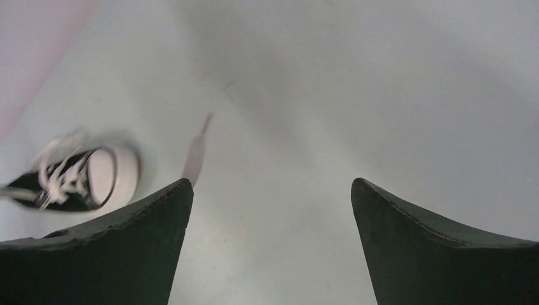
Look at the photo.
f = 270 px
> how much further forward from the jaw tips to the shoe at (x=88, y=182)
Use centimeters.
10.5 cm
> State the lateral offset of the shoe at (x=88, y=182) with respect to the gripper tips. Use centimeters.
left by 22.8 cm
